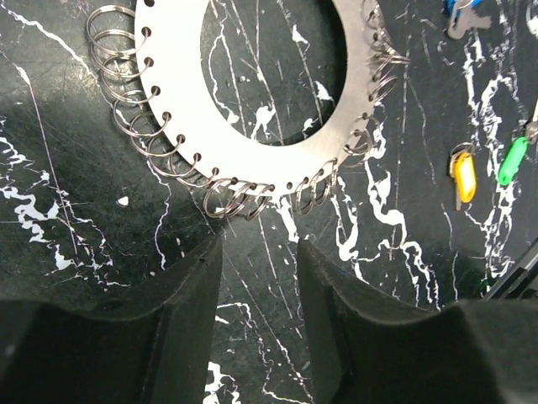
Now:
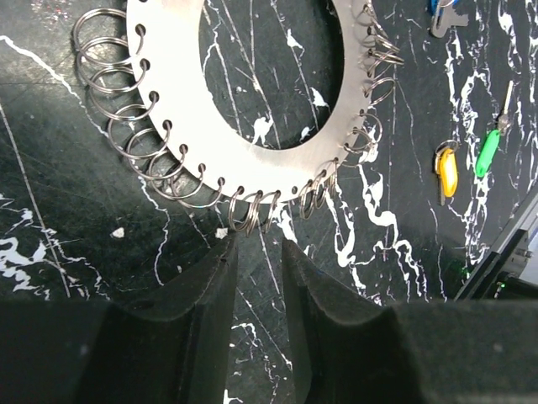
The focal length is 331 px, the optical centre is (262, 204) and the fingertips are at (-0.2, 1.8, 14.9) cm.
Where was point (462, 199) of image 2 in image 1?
[482, 206]
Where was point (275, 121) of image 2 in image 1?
[277, 111]
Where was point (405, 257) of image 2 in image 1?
[414, 259]
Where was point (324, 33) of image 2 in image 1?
[331, 30]
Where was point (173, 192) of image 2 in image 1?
[172, 170]
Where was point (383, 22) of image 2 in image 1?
[394, 22]
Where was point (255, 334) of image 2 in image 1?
[250, 315]
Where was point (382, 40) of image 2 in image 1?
[386, 47]
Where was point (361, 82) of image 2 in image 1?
[365, 85]
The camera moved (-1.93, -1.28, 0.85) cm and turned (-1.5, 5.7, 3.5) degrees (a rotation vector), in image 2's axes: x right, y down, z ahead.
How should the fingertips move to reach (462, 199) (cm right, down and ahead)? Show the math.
In image 1: (482, 206)
Lens distortion: small
With the camera's turn undone = (482, 206) rotated by (1.5, -5.7, -3.5) degrees = (437, 186)
Parallax in x = 437 - 462 = -25 px
Pixels from centre = 437 - 262 = 175 px
Depth = (focal length * move right - pixels from centre * move ahead) / parallax = (331 * (-1.93) - 175 * 0.85) / (-25) = (-638.83 - 148.75) / (-25) = -787.58 / (-25) = 31.5 cm
Right of the camera ≈ 19.3 cm
Down from the camera ≈ -0.5 cm
Offset = (right, down, depth) - fingertips = (19.3, -0.5, 31.5) - (-0.2, 1.8, 14.9) = (19.5, -2.3, 16.6) cm
Between the fingers? no
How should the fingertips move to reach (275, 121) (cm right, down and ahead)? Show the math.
In image 1: (277, 111)
Lens distortion: small
With the camera's turn undone = (277, 111) rotated by (1.5, -5.7, -3.5) degrees = (238, 102)
Parallax in x = 238 - 275 = -37 px
Pixels from centre = 238 - 262 = -24 px
Depth = (focal length * move right - pixels from centre * move ahead) / parallax = (331 * (-1.93) - (-24) * 0.85) / (-37) = (-638.83 - (-20.4)) / (-37) = -618.43 / (-37) = 16.7 cm
Right of the camera = (x - centre x) * depth / focal length = (275 - 262) * 16.7 / 331 = 0.7 cm
Down from the camera = (y - centre y) * depth / focal length = (121 - 204) * 16.7 / 331 = -4.2 cm
Offset = (right, down, depth) - fingertips = (0.7, -4.2, 16.7) - (-0.2, 1.8, 14.9) = (0.9, -6.0, 1.8) cm
Between the fingers? no
